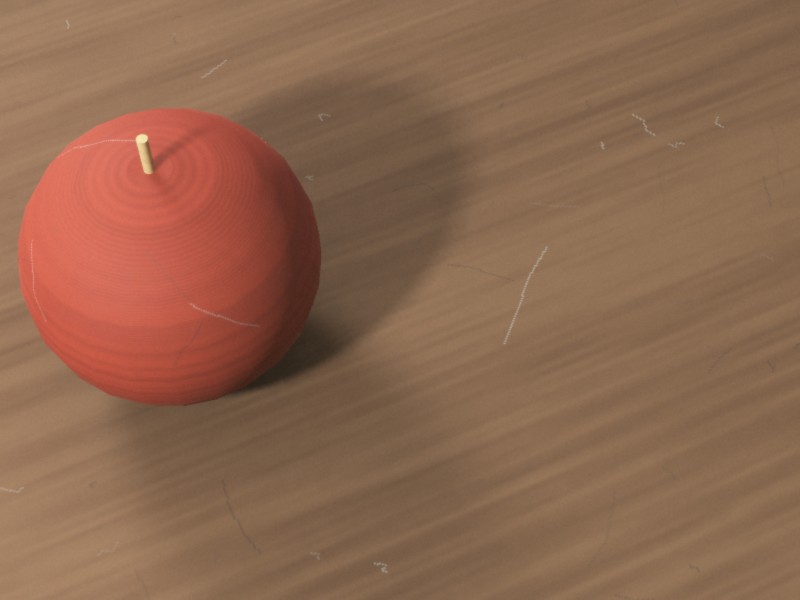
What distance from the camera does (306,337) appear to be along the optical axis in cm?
38.9

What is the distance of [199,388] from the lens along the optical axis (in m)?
0.349

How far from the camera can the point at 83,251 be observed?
333mm

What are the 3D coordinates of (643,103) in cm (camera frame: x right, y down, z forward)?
(6.7, -5.4, 43.0)

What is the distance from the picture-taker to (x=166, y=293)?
331 mm

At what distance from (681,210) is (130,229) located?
5.98 inches

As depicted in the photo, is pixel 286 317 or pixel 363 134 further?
pixel 363 134

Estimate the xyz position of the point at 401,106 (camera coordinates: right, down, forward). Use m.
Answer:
(0.000, -0.053, 0.431)

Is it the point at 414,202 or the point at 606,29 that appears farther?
the point at 606,29

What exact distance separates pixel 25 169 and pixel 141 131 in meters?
0.088

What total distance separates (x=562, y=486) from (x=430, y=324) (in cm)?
5.5

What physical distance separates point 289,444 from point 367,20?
14.0cm

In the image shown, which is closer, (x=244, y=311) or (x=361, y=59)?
(x=244, y=311)

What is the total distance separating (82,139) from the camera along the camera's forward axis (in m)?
0.351

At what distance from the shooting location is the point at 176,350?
337 millimetres

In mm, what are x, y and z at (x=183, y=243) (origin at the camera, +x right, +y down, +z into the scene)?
(-46, -12, 332)

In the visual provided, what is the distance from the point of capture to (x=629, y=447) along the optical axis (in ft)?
1.210

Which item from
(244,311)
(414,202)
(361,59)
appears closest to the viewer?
(244,311)

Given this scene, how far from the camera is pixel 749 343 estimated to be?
0.384 m

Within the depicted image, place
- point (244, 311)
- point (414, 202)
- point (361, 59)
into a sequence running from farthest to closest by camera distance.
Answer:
1. point (361, 59)
2. point (414, 202)
3. point (244, 311)

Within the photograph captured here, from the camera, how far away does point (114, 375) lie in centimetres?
34.5

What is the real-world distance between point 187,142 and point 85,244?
32 millimetres
